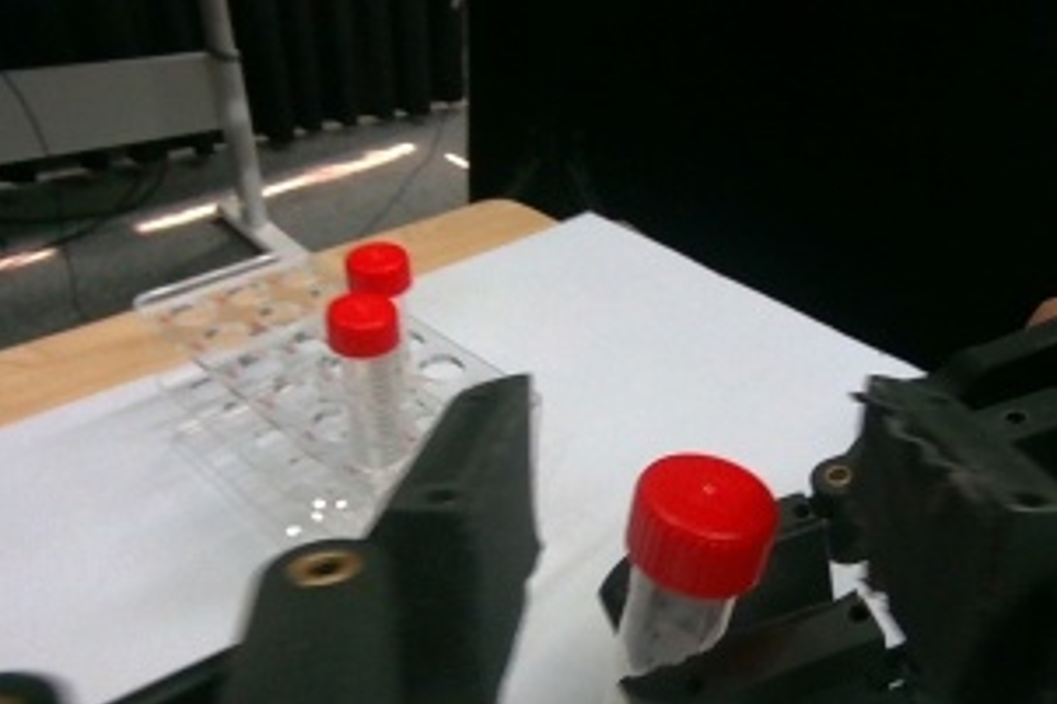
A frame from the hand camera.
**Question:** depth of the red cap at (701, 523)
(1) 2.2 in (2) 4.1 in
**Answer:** (2) 4.1 in

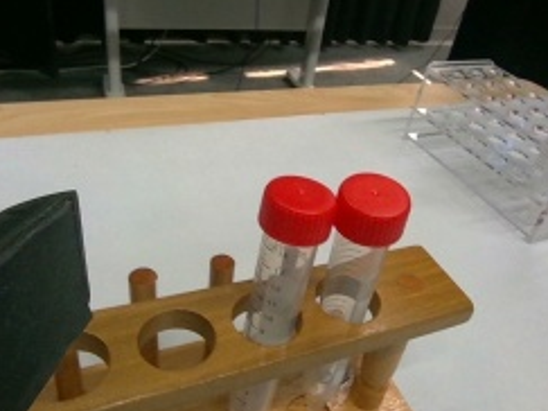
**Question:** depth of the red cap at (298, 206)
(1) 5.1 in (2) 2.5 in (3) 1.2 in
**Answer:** (1) 5.1 in

